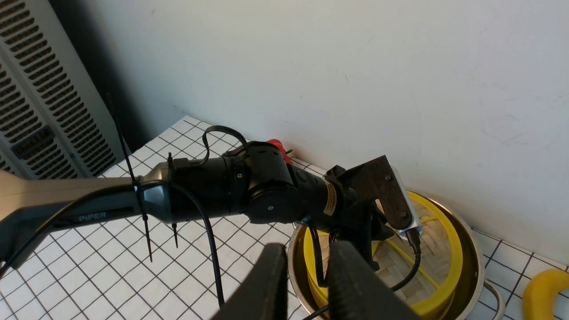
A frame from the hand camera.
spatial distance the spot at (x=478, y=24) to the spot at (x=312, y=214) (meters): 0.303
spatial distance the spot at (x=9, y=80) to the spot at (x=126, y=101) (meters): 0.324
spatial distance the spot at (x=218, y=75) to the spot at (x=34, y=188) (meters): 0.567
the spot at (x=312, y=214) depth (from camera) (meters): 0.436
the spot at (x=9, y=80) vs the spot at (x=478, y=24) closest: spot at (x=478, y=24)
